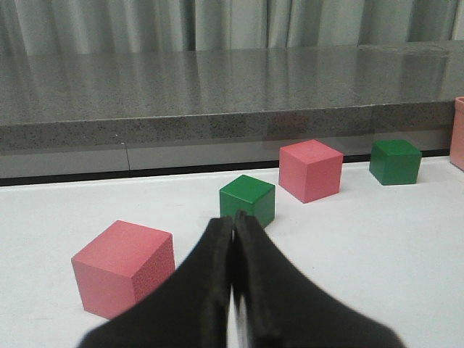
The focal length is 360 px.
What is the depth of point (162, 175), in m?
0.548
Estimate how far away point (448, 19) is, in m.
1.048
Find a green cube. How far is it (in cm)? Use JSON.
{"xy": [248, 199], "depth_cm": 39.4}
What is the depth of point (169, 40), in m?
1.050
